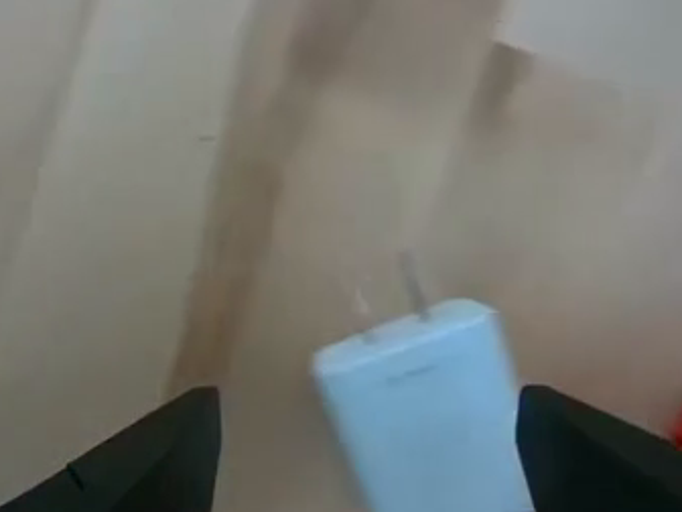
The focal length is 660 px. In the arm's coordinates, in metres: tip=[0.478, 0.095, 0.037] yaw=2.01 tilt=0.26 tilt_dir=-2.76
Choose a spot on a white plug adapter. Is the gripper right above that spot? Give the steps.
White plug adapter: at (423, 427)
Spot straight below the gripper: (362, 381)
Offset right in the picture: about 0.012 m
Offset up in the picture: about -0.010 m
Picture right, in the arm's axes = (cos(yaw), sin(yaw)) = (cos(2.01), sin(2.01)) = (-0.425, 0.905)
Picture up, in the arm's axes = (-sin(yaw), cos(yaw)) = (-0.905, -0.425)
Move = offset right * picture right + offset up * picture up = 0.012 * (-0.425, 0.905) + (-0.010) * (-0.905, -0.425) = (0.004, 0.015) m
New position = tip + move = (0.478, 0.095) + (0.004, 0.015) = (0.482, 0.110) m
Distance to move = sqrt(0.004^2 + 0.015^2) = 0.016 m
Lined up (within 0.02 m)? 0.016 < 0.02, so yes
